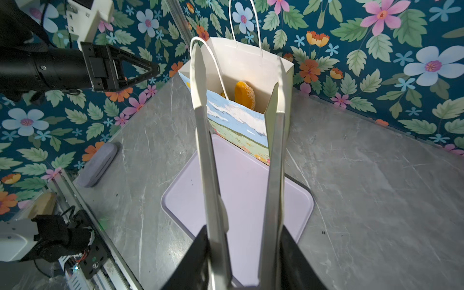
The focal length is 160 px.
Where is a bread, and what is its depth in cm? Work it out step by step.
Pixel: (244, 94)
Edge pixels: (234, 95), (254, 95)
Size in pixels = 254 − 234 = 20 px
Actual size ≈ 5.3 cm
Distance from the camera = focal length × actual size ÷ size in pixels = 160 × 5.3 ÷ 20 = 42.4 cm
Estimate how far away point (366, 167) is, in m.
0.445
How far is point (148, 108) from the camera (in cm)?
69.5
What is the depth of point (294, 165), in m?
0.481
